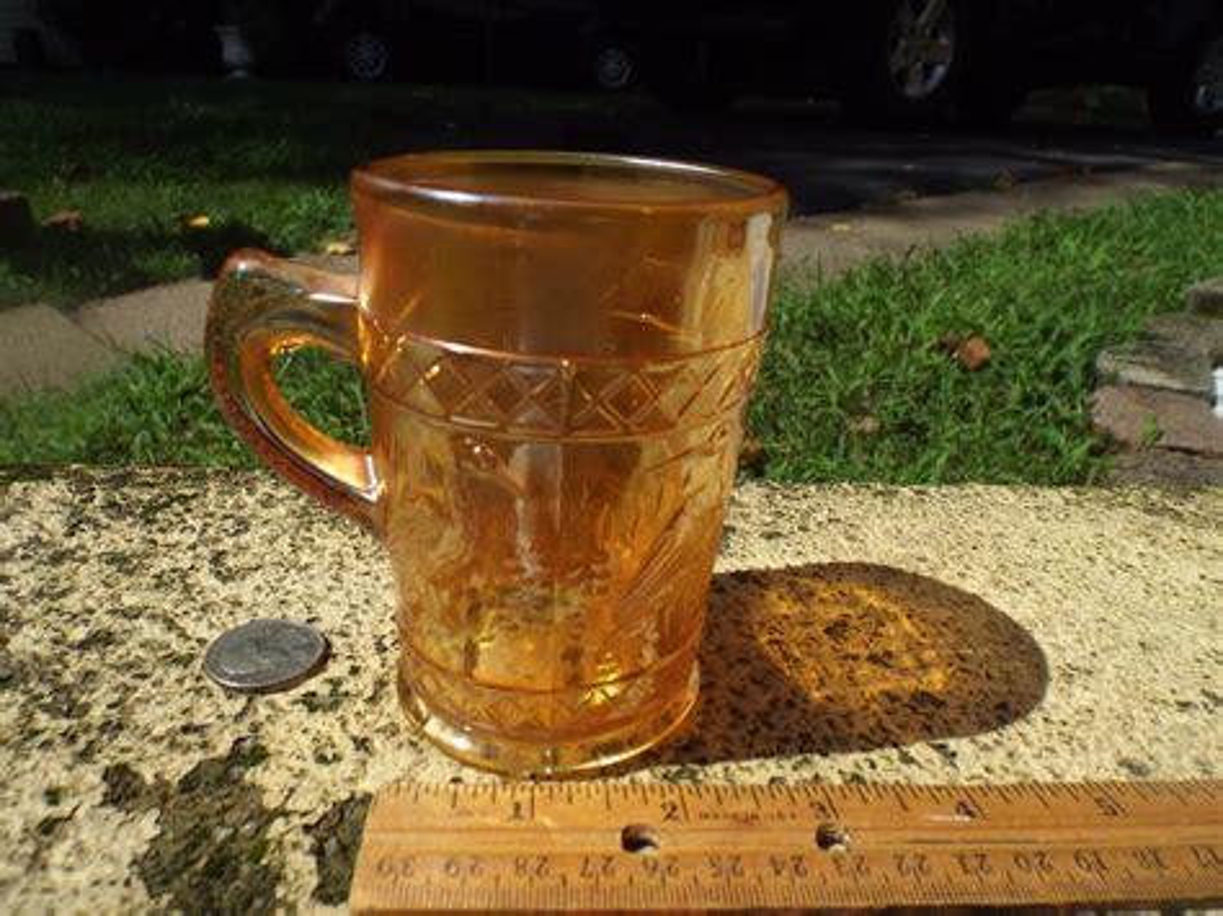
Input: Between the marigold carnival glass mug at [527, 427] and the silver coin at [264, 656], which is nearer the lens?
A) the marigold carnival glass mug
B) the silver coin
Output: A
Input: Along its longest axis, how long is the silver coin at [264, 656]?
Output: 2.4 centimeters
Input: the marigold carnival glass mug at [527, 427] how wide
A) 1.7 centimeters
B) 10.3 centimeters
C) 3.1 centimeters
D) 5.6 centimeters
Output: B
